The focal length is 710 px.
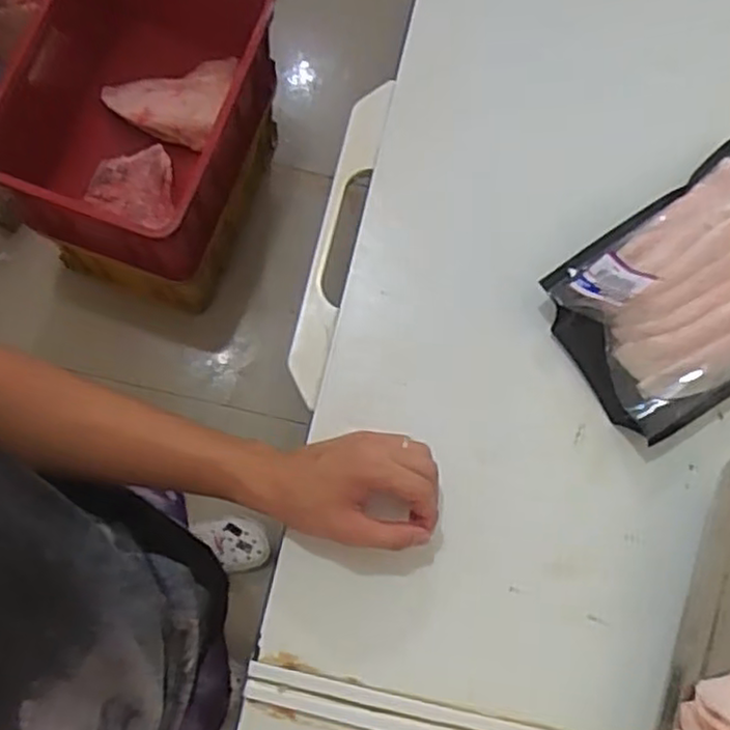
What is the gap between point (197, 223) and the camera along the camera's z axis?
1172mm

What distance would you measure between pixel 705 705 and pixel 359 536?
308mm

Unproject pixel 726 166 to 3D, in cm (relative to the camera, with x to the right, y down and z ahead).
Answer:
(32.9, -18.1, 64.8)

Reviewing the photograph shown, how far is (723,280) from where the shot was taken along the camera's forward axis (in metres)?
0.601

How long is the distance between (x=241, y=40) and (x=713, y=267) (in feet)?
3.555

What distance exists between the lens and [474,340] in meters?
0.615

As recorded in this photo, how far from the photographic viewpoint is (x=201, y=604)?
58.8 cm

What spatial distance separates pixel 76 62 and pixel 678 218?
1258mm

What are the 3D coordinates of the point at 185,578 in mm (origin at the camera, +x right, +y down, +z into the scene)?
(-145, 172, 573)

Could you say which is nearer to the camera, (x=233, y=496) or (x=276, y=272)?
(x=233, y=496)

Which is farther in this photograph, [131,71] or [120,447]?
[131,71]

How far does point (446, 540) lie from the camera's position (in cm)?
58.6

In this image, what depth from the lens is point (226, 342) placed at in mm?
1638

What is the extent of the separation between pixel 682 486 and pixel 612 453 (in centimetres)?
6.6

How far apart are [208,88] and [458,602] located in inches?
45.79

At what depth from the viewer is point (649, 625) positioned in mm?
581

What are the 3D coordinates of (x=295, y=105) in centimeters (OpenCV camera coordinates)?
(-18.6, -68.9, 188.6)

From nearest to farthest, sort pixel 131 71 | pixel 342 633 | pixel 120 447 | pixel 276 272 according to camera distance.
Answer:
pixel 120 447 → pixel 342 633 → pixel 131 71 → pixel 276 272

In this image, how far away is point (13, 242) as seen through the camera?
161.4 cm

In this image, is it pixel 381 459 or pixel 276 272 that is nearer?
pixel 381 459

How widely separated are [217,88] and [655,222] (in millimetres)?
1029

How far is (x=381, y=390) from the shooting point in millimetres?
609

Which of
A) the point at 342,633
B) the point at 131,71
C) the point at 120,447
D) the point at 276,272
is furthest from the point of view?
the point at 276,272
